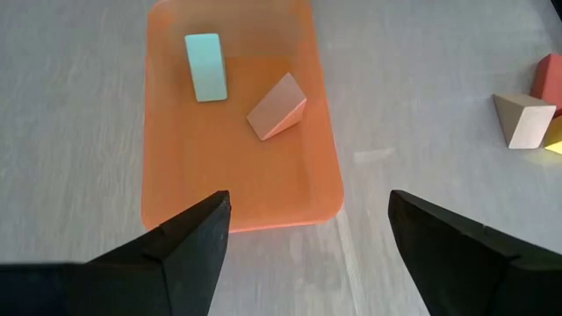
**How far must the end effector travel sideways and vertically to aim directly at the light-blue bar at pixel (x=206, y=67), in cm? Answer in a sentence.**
For the TCP to aim directly at the light-blue bar at pixel (x=206, y=67), the required in-plane correction is 7.5 cm left and 4.3 cm up.

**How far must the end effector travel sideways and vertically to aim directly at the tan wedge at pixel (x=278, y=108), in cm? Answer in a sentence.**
For the TCP to aim directly at the tan wedge at pixel (x=278, y=108), the required in-plane correction is 1.2 cm left and 1.0 cm up.

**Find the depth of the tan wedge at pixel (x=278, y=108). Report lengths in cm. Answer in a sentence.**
The tan wedge at pixel (x=278, y=108) lies at roughly 24.5 cm from the camera.

